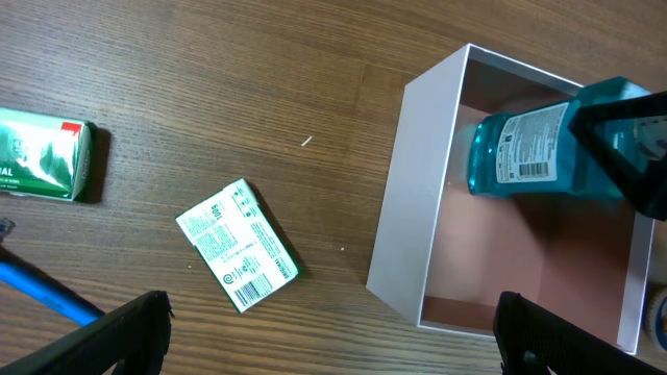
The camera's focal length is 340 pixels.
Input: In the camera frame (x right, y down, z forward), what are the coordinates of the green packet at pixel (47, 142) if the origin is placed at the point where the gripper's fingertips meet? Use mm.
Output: (-188, -64, 125)
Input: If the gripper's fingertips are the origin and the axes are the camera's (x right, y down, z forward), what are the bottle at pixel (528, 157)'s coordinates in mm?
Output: (146, -56, 155)
